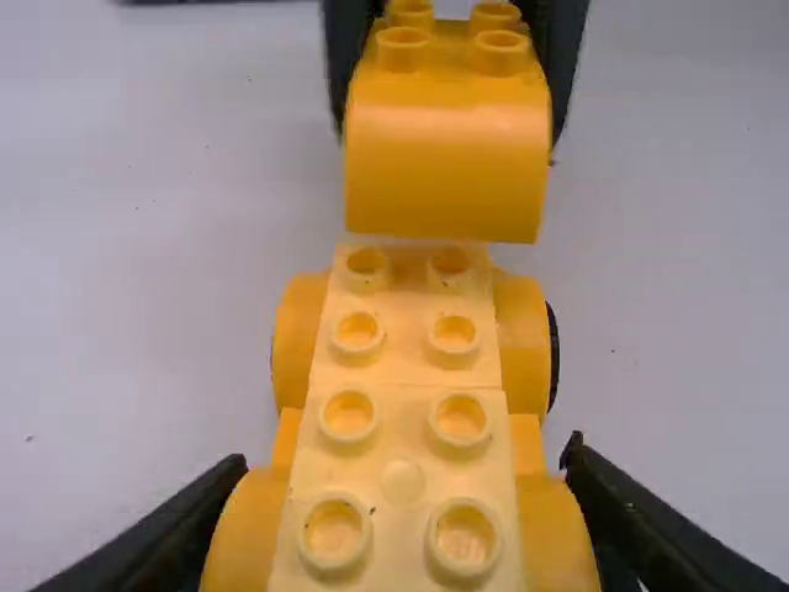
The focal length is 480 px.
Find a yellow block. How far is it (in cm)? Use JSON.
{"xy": [448, 132], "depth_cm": 7.3}
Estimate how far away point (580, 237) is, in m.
0.161
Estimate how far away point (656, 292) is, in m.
0.144
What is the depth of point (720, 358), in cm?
12.8
